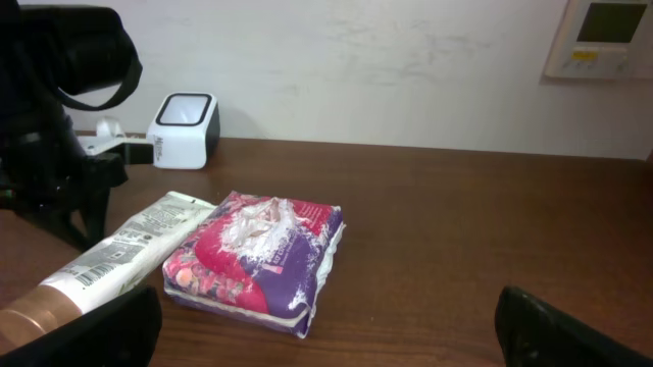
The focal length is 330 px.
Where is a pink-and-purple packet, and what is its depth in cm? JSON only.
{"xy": [255, 259], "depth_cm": 26.5}
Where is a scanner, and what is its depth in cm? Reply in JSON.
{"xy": [184, 128], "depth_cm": 50.0}
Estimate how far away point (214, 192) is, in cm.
46.6
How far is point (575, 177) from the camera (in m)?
0.54
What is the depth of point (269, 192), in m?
0.47
